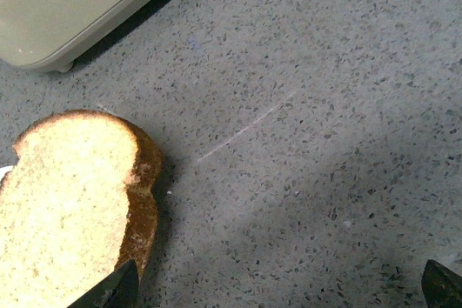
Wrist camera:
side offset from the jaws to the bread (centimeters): left: 8.8
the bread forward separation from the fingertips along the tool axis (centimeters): 5.9
